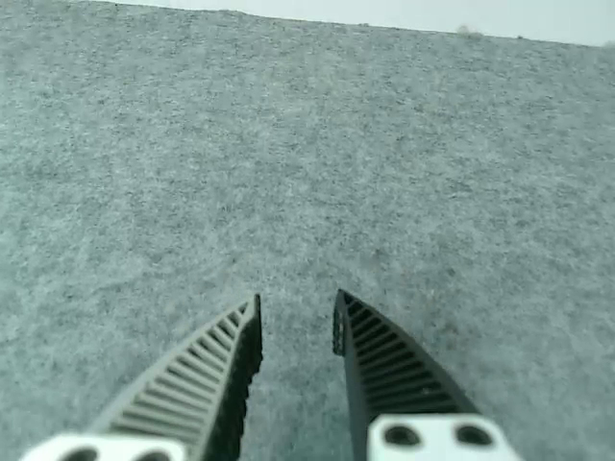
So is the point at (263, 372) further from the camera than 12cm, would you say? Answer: Yep.
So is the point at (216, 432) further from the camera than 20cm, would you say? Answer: Nope.
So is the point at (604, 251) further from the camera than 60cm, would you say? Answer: Nope.
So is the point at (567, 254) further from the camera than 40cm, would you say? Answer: Nope.
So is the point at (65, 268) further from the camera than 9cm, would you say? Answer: Yep.
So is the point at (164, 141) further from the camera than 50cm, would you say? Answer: Nope.
